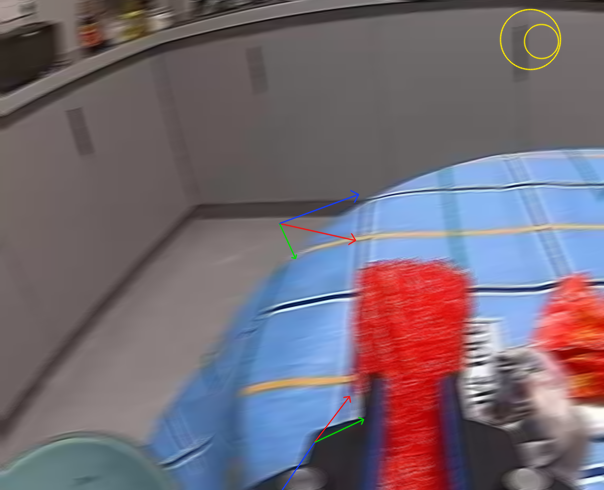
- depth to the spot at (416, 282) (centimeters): 13.0
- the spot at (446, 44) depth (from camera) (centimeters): 129.1
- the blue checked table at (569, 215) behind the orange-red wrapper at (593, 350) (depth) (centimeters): 17.9
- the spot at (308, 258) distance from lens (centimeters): 41.9
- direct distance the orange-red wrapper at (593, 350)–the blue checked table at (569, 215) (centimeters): 21.8
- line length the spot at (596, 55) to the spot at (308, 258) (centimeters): 120.7
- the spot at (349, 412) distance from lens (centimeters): 26.4
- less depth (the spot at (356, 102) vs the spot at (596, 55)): spot at (596, 55)
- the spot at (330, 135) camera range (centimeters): 159.2
